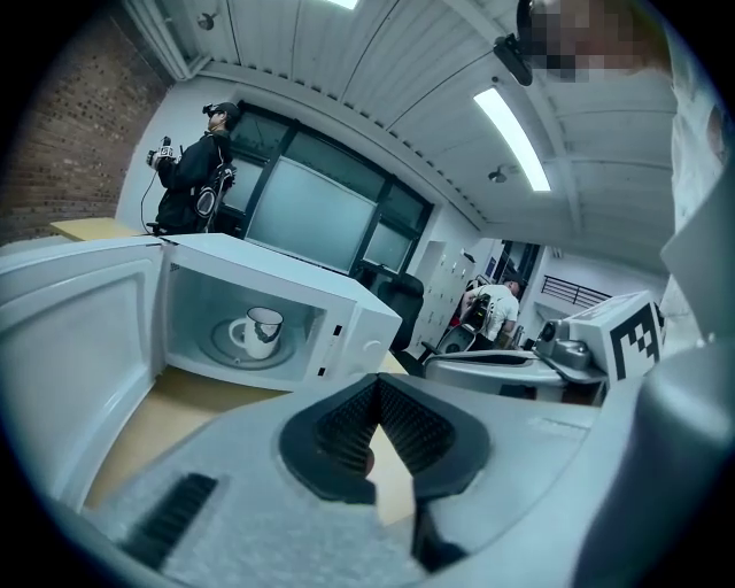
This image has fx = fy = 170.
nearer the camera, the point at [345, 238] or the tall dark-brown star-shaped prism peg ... Not in this picture.
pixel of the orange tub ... Not in view.
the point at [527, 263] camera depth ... 3.9 metres.
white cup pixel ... [261, 332]
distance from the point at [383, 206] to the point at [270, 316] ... 2.7 metres.
